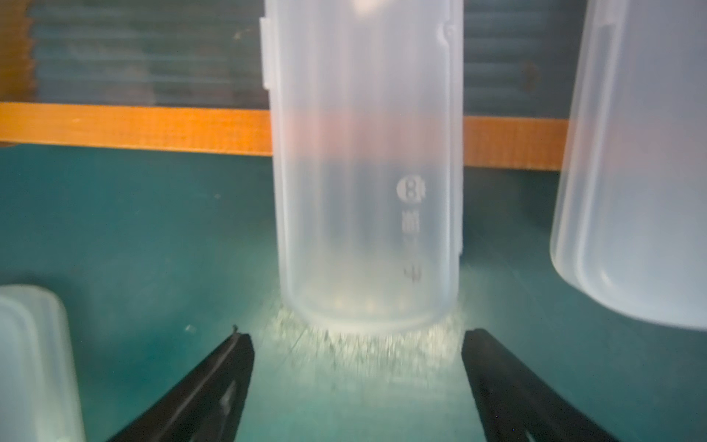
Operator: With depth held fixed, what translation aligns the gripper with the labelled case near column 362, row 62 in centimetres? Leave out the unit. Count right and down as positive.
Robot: -0.2, -9.5
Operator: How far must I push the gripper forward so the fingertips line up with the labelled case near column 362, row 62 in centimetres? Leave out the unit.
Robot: 4.8
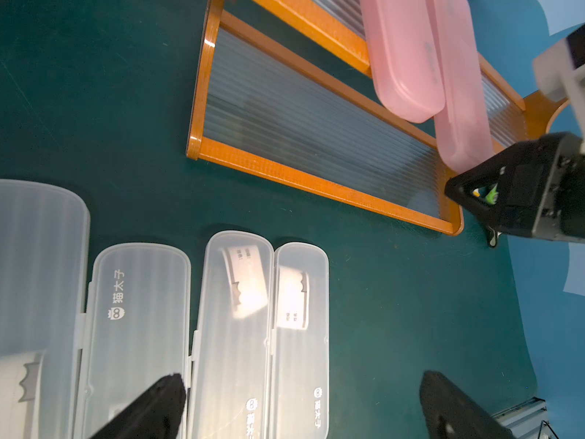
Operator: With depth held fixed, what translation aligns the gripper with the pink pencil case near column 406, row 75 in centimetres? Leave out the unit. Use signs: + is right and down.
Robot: +7.6, -10.3
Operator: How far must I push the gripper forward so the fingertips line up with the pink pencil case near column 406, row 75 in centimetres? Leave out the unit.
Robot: 15.1
